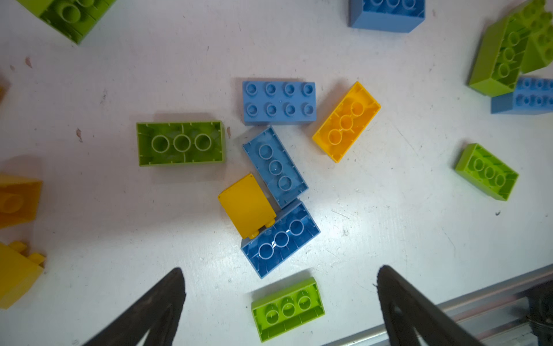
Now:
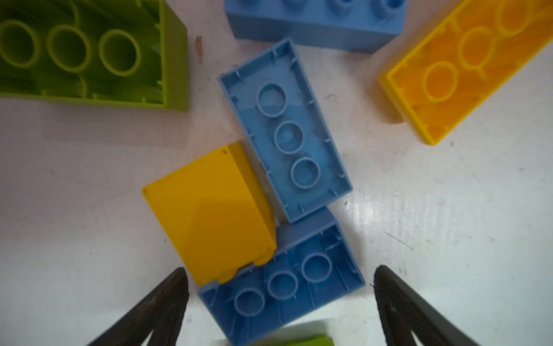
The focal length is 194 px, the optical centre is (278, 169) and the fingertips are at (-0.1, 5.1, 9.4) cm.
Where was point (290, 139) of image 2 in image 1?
[276, 168]
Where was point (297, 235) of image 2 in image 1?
[285, 212]
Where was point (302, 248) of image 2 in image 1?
[288, 219]
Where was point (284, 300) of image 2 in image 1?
[283, 247]
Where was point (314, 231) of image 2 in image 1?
[292, 208]
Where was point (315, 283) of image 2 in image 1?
[296, 235]
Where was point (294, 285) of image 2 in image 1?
[287, 238]
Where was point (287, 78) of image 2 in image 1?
[271, 141]
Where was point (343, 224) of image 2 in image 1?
[309, 208]
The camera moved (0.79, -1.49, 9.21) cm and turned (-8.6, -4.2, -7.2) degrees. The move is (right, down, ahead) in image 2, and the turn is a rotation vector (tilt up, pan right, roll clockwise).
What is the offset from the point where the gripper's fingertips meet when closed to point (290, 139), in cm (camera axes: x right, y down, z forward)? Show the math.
Same point in image 1: (276, 168)
Lens distortion: small
Without the rotation = (276, 168) rotated by (8.6, 4.2, 7.2) degrees = (292, 139)
Shift in x = 292 - 290 = 2 px, too small to triangulate
Depth ≈ 8.4 cm
Right of the camera = (x - centre x) * depth / focal length = (290 - 278) * 8.4 / 194 = 0.5 cm
Down from the camera = (y - centre y) * depth / focal length = (139 - 169) * 8.4 / 194 = -1.3 cm
Offset = (right, down, depth) - fingertips = (0.5, -1.3, 8.4) - (-0.1, 5.1, 9.4) = (0.6, -6.4, -1.0) cm
Would closing now pinch that exact spot? no
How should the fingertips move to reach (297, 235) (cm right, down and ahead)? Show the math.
Same point in image 1: (285, 212)
Lens distortion: small
Without the rotation = (285, 212) rotated by (8.6, 4.2, 7.2) degrees = (295, 184)
Shift in y = 184 - 235 = -51 px
Pixels from centre = 184 - 169 = 15 px
Depth = (focal length * move down - pixels from centre * move ahead) / shift = (194 * (-1.49) - 15 * 9.21) / (-51) = (-289.06 - 138.15) / (-51) = -427.21 / (-51) = 8.4 cm
Right of the camera ≈ 0.8 cm
Down from the camera ≈ 2.6 cm
Offset = (right, down, depth) - fingertips = (0.8, 2.6, 8.4) - (-0.1, 5.1, 9.4) = (0.9, -2.5, -1.0) cm
Would closing now pinch that exact spot? no
